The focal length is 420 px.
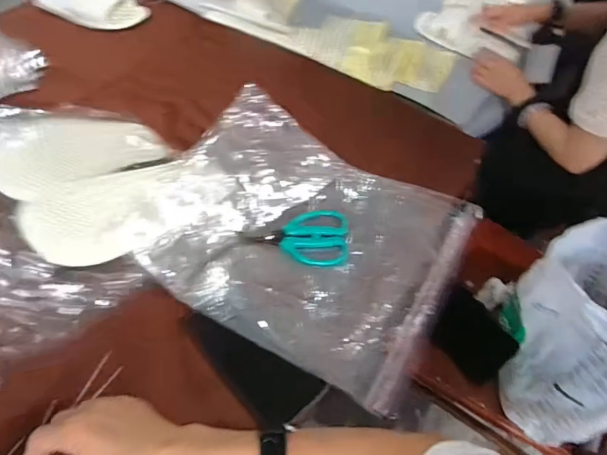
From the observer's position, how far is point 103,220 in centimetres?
49.3

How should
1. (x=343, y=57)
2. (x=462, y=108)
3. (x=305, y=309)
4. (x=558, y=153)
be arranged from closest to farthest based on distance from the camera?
(x=305, y=309) → (x=558, y=153) → (x=462, y=108) → (x=343, y=57)

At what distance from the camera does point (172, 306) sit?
562 mm

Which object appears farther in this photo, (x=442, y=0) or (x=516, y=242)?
(x=442, y=0)

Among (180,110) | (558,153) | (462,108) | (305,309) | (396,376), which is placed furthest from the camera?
(462,108)

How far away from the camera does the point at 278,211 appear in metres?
0.577

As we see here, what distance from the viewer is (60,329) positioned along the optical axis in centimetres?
47.2

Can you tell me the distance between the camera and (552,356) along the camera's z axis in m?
0.683

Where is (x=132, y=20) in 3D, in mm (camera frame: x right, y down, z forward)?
(-352, -432, 902)

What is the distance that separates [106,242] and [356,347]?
0.302m

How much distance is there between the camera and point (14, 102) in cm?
72.2

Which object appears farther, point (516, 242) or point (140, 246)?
point (516, 242)

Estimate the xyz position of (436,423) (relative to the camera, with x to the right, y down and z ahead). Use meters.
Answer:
(0.364, 0.536, 1.115)

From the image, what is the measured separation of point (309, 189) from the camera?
0.590 meters

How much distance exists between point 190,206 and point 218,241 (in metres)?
0.056

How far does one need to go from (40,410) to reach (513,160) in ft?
3.396

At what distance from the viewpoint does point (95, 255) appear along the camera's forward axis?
1.580ft

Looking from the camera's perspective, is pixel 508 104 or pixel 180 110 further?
pixel 508 104

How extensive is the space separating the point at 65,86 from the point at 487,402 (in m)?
0.956

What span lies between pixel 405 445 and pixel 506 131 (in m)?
0.879

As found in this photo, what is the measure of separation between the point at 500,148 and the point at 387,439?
0.872 metres

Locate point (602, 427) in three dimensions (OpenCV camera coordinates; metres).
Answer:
(0.471, 0.314, 0.621)

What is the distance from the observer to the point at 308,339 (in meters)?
0.462
